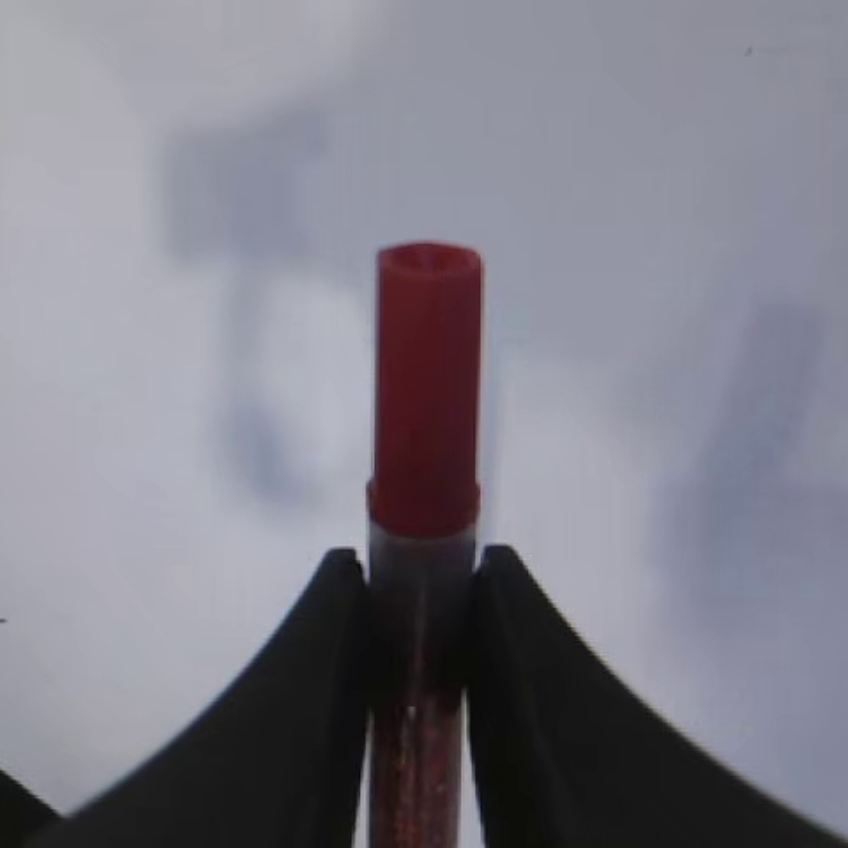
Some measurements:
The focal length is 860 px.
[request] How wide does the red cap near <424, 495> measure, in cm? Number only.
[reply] 1.2
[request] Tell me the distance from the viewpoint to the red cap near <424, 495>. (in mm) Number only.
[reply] 104
